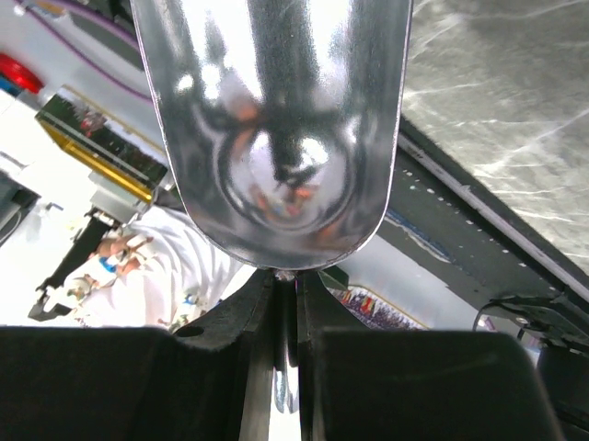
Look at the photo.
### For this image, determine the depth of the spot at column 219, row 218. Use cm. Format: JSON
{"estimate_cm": 11.4}

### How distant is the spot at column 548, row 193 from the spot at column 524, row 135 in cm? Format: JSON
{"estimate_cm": 4.8}

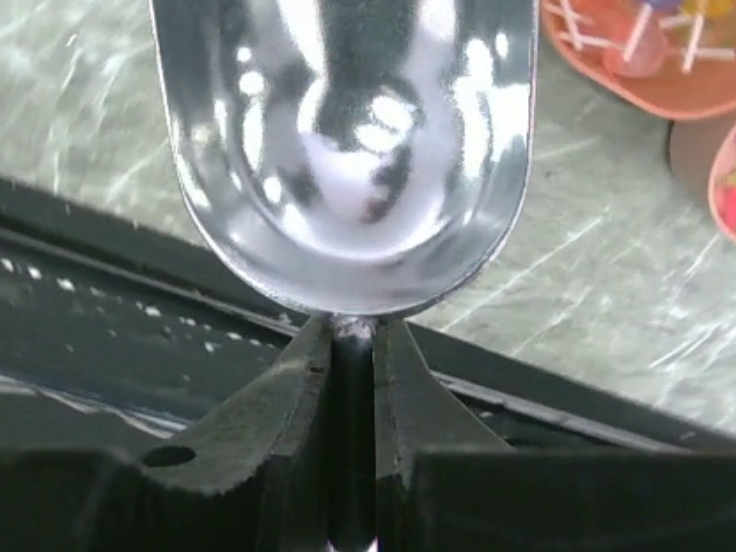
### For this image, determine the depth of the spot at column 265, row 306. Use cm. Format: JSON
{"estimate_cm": 32.9}

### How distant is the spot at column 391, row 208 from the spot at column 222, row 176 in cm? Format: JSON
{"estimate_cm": 2.9}

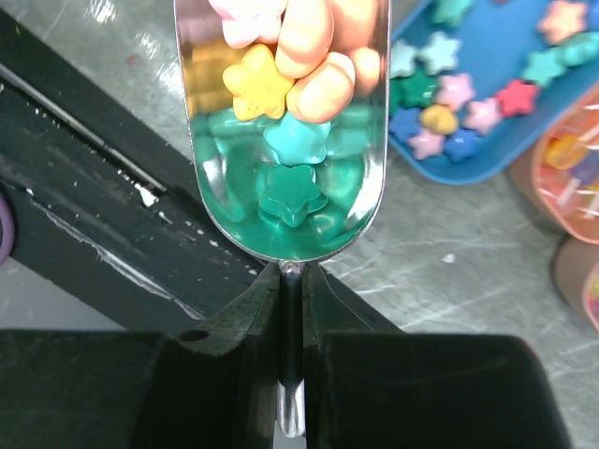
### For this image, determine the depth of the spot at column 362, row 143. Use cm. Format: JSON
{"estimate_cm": 11.6}

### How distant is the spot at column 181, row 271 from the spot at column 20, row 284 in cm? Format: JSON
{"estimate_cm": 13.5}

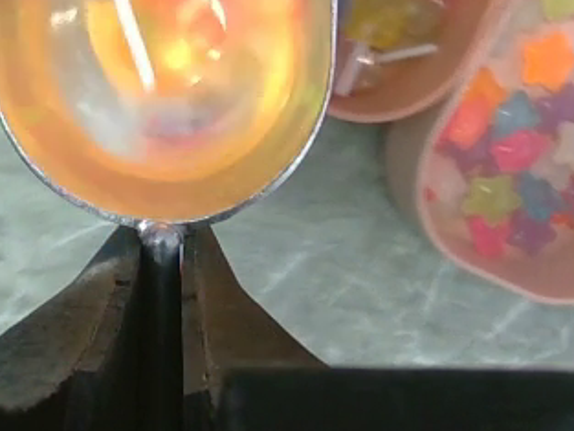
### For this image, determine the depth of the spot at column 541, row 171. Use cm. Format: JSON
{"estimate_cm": 29.2}

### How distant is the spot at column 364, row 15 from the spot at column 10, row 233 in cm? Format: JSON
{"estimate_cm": 15.4}

